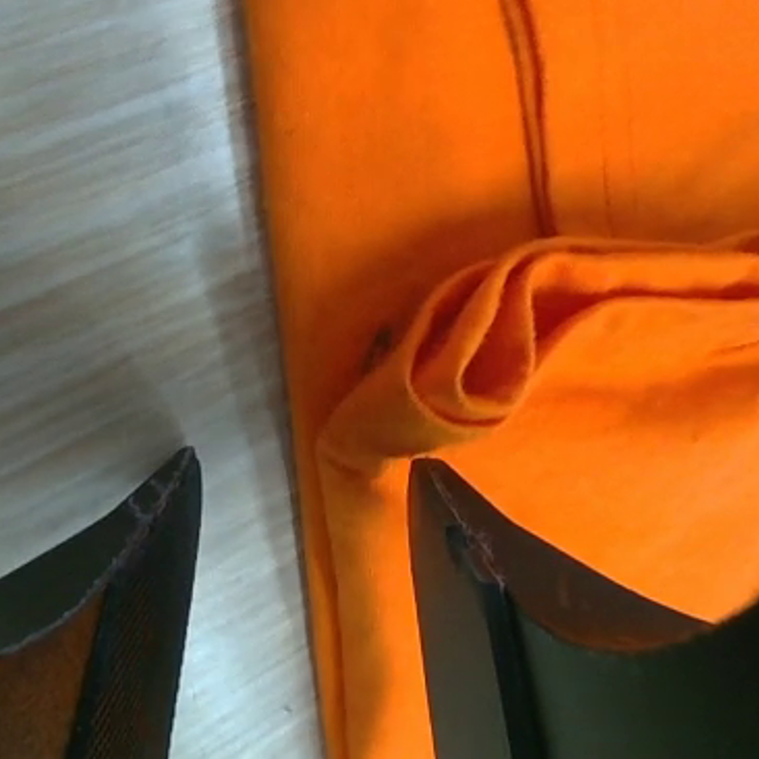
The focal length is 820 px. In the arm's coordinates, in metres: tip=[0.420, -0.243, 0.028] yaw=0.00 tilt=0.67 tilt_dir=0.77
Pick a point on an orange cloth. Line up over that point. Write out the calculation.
Orange cloth: pixel (623, 148)
Spot straight below the gripper: (282, 439)
Gap right in the picture: about 0.075 m
Gap up in the picture: about 0.051 m
Picture right, in the arm's axes = (cos(yaw), sin(yaw)) = (cos(0.00), sin(0.00)) = (1.000, 0.000)
Picture up, in the arm's axes = (-sin(yaw), cos(yaw)) = (0.000, 1.000)
Move = gap right * picture right + gap up * picture up = 0.075 * (1.000, 0.000) + 0.051 * (0.000, 1.000) = (0.075, 0.051) m
Goal = tip + move = (0.420, -0.243) + (0.075, 0.051) = (0.495, -0.192) m
Distance to move = sqrt(0.075^2 + 0.051^2) = 0.091 m
Already lined up (within 0.02 m)? 0.091 >= 0.02, so no
